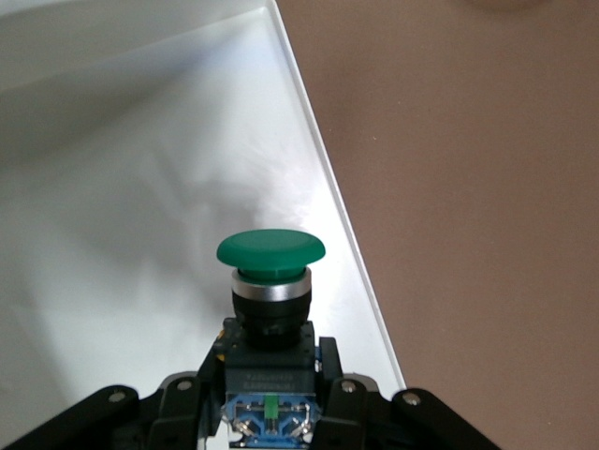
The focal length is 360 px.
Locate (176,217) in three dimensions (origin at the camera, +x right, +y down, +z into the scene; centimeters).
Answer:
(-8.4, -0.6, 24.2)

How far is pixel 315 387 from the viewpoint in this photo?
126 mm

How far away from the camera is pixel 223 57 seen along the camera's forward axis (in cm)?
23.3

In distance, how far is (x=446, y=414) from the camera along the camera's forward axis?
4.01 inches

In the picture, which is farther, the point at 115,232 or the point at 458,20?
the point at 458,20

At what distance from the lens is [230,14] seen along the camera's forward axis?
23.2 cm

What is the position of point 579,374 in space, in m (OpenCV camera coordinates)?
(0.279, 0.149, 0.360)

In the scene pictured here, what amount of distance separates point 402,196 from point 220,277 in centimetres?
15.5

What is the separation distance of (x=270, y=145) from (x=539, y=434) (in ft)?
1.280

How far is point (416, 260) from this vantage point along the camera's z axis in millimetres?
303

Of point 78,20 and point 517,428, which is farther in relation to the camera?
point 517,428

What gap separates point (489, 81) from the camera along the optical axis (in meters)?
0.290

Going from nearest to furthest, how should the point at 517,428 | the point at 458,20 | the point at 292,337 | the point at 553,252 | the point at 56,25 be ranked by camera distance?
the point at 292,337, the point at 56,25, the point at 458,20, the point at 553,252, the point at 517,428

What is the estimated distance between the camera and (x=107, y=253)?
0.782 feet

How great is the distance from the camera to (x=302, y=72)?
26.0 cm

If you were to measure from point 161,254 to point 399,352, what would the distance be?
0.213m

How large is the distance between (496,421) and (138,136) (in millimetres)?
402

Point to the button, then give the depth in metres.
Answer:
(270, 291), 0.126 metres
